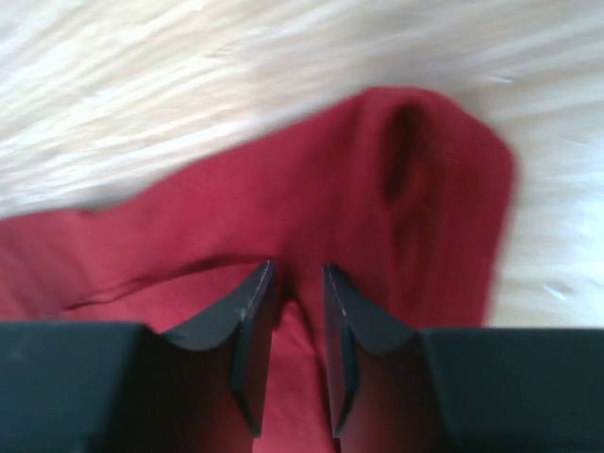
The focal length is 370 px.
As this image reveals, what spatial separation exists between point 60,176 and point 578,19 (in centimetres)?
25.4

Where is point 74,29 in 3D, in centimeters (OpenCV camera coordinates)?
(-11.2, -9.6, 17.9)

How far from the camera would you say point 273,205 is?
5.76 inches

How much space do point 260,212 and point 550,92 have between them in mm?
103

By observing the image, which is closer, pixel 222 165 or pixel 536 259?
pixel 536 259

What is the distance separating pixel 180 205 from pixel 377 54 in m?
0.107

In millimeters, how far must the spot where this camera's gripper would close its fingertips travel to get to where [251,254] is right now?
23

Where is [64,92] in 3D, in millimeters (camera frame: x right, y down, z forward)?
(-129, -72, 197)

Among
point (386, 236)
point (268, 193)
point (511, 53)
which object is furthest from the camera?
point (268, 193)

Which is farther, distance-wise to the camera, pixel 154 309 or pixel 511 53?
pixel 154 309

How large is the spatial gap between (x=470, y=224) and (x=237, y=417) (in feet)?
0.289

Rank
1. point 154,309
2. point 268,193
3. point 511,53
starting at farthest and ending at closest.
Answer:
point 154,309
point 268,193
point 511,53

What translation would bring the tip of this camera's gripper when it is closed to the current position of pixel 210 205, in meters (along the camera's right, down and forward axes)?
(-0.038, -0.027, 0.013)

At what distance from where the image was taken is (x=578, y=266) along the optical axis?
4.39 inches

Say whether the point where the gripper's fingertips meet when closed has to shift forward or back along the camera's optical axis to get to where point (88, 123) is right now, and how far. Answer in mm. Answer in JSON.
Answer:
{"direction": "forward", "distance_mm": 47}

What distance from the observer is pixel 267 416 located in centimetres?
17.0

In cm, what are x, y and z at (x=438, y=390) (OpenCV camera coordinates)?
(1.3, 1.5, 3.4)

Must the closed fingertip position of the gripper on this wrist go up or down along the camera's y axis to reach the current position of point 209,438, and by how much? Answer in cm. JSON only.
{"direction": "down", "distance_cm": 1.9}

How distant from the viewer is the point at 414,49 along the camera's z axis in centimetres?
11.3

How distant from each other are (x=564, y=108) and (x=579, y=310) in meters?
0.063

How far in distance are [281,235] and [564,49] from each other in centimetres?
10.7

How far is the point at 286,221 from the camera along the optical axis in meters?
0.146

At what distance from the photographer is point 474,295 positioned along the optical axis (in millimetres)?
124

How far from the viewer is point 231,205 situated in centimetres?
15.6

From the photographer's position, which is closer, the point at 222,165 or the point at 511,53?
the point at 511,53

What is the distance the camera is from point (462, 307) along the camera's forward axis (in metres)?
0.126

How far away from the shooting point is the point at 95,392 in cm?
3.1
